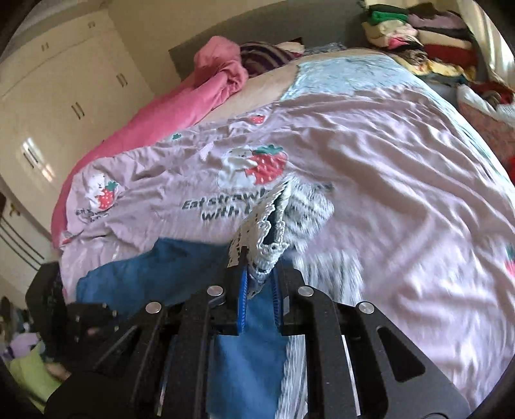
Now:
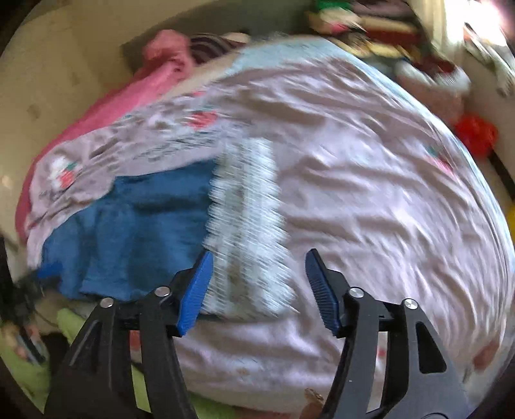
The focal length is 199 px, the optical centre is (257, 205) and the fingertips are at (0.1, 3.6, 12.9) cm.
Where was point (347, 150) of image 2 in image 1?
[443, 268]
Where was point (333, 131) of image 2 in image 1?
[431, 230]
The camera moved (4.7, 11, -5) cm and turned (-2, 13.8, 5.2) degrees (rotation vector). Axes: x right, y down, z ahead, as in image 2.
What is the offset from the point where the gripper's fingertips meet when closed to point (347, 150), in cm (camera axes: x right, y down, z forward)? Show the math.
In image 1: (443, 268)
Lens distortion: too large to triangulate
Depth by eye ~ 22.4 cm
Right of the camera ~ 11.4 cm
Down from the camera ~ -6.9 cm
From the fingertips = (right, down, depth) - fingertips = (11.4, -6.9, 22.4) - (0.1, 3.6, 12.9) = (11.3, -10.5, 9.5) cm
Between the fingers? no
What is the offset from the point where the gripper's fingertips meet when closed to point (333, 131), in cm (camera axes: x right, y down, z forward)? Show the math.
In image 1: (431, 230)
Lens distortion: too large to triangulate
Depth by eye ~ 24.4 cm
Right of the camera ~ 10.4 cm
Down from the camera ~ -10.2 cm
From the fingertips = (right, down, depth) - fingertips = (10.4, -10.2, 24.4) - (0.1, 3.6, 12.9) = (10.3, -13.8, 11.5) cm
Between the fingers? no
